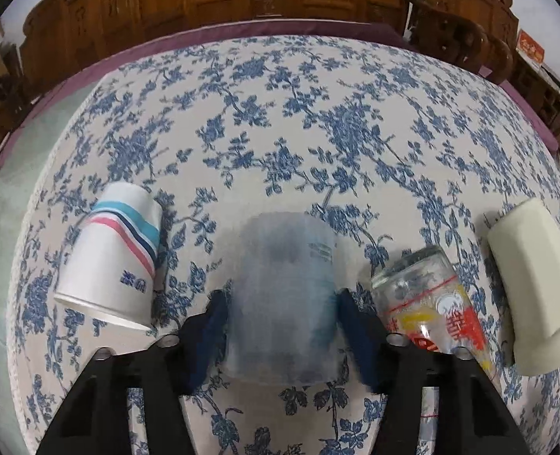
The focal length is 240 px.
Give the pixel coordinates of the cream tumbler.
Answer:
(536, 281)

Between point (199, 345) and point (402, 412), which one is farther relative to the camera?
point (199, 345)

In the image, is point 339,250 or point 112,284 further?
point 339,250

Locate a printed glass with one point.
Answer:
[428,300]

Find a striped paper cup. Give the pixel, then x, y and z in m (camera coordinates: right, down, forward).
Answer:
(113,257), at (-0.092, 0.016, 0.108)

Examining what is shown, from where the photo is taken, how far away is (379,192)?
0.19 m

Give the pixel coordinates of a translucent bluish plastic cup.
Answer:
(284, 296)

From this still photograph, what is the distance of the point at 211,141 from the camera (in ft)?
0.70

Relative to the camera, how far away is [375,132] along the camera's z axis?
8.58 inches

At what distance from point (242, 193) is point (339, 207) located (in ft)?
0.25

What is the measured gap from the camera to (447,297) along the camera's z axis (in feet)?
0.31

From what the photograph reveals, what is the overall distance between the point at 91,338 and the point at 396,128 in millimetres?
353

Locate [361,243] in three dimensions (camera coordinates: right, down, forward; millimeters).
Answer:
(60, 11, 167)

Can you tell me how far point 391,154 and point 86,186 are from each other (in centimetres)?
32.2

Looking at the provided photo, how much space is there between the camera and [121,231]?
0.12 meters

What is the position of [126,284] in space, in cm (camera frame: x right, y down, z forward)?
(-8.5, 3.1, 11.0)

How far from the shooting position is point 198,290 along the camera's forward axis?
0.504 ft

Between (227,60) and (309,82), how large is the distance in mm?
139

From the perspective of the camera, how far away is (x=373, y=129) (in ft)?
0.72

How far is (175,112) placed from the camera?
0.24m

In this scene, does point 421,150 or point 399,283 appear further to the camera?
point 421,150
